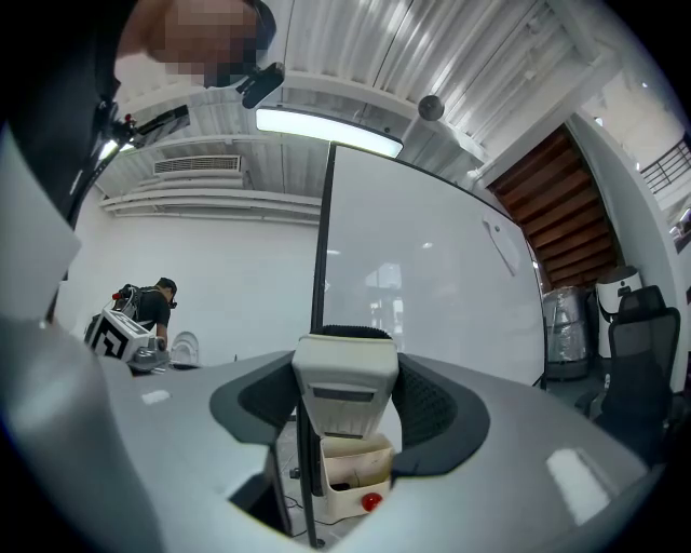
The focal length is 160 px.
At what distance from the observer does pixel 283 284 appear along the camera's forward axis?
77.30 inches

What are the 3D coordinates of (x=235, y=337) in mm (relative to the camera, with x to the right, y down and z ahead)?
(-1301, 768, 1648)

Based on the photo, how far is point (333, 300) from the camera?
296 millimetres

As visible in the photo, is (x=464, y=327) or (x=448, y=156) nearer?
(x=464, y=327)

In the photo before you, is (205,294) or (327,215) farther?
(205,294)

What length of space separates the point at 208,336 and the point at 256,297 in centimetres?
77.9

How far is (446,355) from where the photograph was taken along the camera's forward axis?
32.6cm

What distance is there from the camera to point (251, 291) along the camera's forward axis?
184.2cm

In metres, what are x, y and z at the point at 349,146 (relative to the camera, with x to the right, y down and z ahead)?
(0.012, -0.408, 0.446)

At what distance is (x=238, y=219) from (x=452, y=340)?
2606mm

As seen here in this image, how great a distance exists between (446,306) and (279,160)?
2.075 metres

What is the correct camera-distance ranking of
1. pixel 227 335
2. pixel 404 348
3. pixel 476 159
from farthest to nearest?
pixel 227 335, pixel 476 159, pixel 404 348

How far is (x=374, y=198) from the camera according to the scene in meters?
0.400

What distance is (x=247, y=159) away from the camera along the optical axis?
4.913 feet

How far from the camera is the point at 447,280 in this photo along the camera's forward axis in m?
0.390

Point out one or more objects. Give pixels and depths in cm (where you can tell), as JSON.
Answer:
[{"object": "eraser", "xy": [346, 379]}, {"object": "whiteboard", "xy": [432, 282], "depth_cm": 37.3}]

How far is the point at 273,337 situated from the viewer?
5.805 feet

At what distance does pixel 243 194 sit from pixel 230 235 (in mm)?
637
